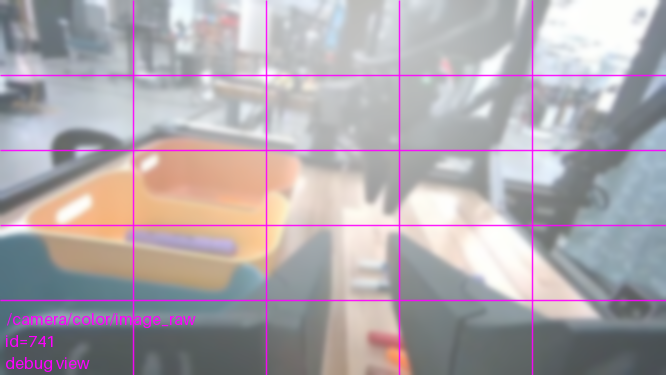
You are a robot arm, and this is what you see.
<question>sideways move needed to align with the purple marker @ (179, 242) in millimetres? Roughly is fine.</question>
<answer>left 180 millimeters</answer>
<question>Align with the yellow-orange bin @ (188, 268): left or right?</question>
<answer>left</answer>
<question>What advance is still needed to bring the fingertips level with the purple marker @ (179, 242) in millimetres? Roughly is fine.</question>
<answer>224 millimeters</answer>
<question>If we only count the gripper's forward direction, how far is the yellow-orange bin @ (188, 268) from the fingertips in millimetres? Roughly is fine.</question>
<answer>132 millimeters</answer>
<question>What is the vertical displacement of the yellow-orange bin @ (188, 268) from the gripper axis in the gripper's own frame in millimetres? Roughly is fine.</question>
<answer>down 94 millimeters</answer>
